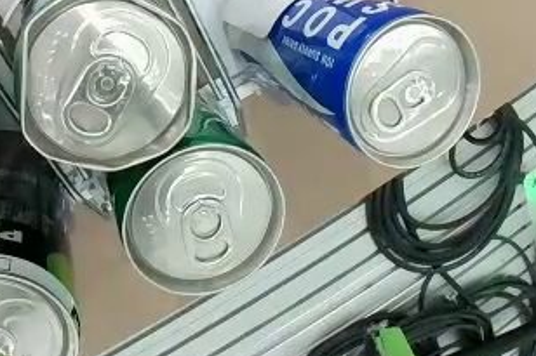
[request] Is more or less of the blue Pocari Sweat can at (388,72) found on the photo's right half than on its left half?
[reply] more
[request] I want a half-size crop that includes the blue Pocari Sweat can at (388,72). Which half do I discard, left or right?
[reply] left
[request] With a gradient filter shading the upper part of the frame, which of the blue Pocari Sweat can at (388,72) or the green can at (202,207) receives heavier shading?
[reply] the blue Pocari Sweat can
